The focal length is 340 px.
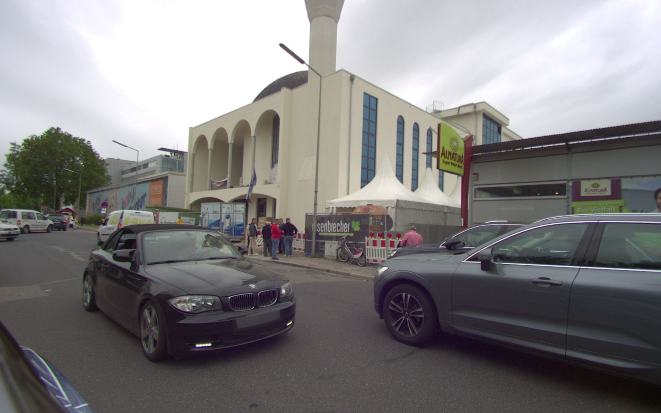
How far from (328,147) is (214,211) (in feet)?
28.3

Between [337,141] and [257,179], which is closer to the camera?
[337,141]

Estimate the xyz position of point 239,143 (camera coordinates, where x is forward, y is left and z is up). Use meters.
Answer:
(41.59, 10.45, 7.27)

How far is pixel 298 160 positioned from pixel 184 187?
24211 mm

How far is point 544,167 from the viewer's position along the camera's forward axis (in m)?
13.8

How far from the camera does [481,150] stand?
50.2 feet

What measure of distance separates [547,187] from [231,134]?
26825mm

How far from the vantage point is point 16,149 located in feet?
256

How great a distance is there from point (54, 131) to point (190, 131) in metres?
61.3

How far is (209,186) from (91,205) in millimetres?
56306

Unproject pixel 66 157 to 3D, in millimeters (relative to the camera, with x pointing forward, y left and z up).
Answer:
(77387, 58417, 10559)

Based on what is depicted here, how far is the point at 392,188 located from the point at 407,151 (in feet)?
35.8

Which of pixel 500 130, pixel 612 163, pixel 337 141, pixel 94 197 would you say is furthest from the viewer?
pixel 94 197

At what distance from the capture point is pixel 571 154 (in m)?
13.2

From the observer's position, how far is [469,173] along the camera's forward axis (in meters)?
14.0

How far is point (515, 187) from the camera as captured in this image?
1453cm

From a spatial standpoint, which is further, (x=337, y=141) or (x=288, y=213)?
(x=288, y=213)

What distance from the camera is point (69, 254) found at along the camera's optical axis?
13.0m

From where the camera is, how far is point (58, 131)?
79270 millimetres

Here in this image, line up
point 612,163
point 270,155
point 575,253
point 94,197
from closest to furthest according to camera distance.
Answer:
point 575,253 < point 612,163 < point 270,155 < point 94,197

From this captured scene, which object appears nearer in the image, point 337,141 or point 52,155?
point 337,141

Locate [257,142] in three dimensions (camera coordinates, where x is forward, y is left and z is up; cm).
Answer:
(3254, 640, 576)

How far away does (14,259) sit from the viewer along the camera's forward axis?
11.4 m
